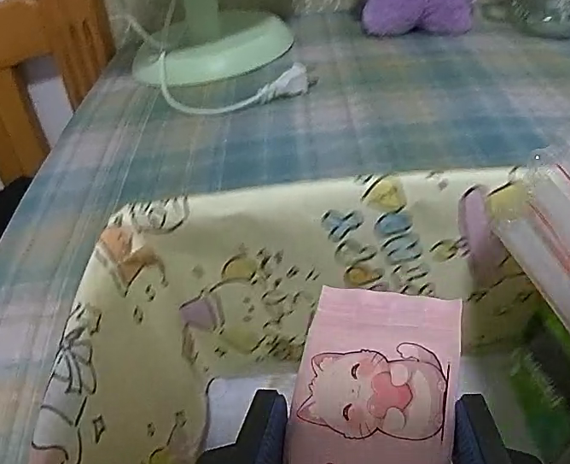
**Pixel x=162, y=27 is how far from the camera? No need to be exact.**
Depth: 23 inches.

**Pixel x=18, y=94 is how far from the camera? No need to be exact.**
Depth: 25 inches.

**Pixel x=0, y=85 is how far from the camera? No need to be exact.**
Depth: 24 inches.

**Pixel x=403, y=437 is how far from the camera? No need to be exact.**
Depth: 4 inches.

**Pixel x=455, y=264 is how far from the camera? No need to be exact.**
Depth: 7 inches.

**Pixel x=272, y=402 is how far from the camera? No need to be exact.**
Depth: 4 inches.

